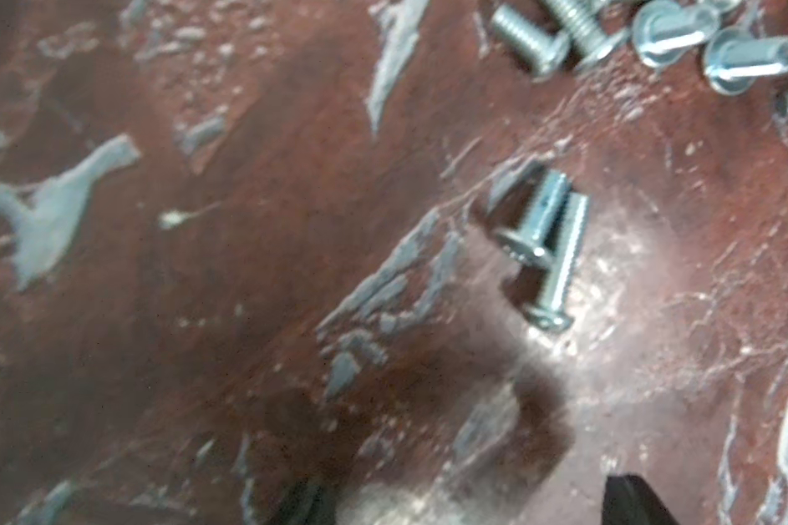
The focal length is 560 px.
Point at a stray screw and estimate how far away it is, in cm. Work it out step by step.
Pixel: (544, 49)
Endpoints: (507, 5), (559, 67)
Apparent span = sqrt((559 - 507)**2 + (67 - 5)**2) = 81 px
Physical span ~ 1.3 cm
Distance from the camera = focal length * physical span / apparent span = 560 * 1.3 / 81 = 9.0 cm
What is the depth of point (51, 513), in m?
0.091
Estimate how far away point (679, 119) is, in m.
0.108
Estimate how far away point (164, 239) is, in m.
0.090
